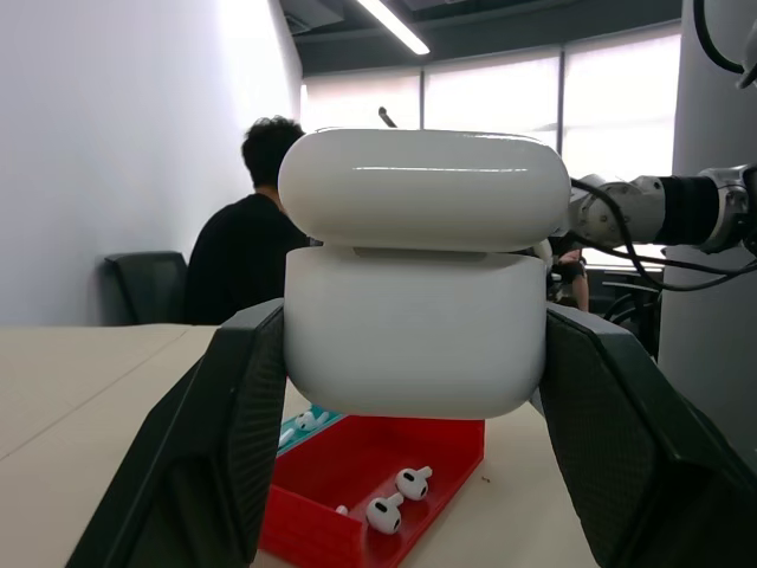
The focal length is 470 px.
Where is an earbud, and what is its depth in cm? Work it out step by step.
Location: (411, 482)
Endpoints: (395, 483), (427, 483)
Size in the image = 427 - 395 = 32 px
Actual size ≈ 1.9 cm
Depth = focal length × actual size / size in the image = 470 × 1.9 / 32 = 27.9 cm
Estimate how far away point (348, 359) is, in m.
0.09
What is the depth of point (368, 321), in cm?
8.6
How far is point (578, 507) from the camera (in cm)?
7.6
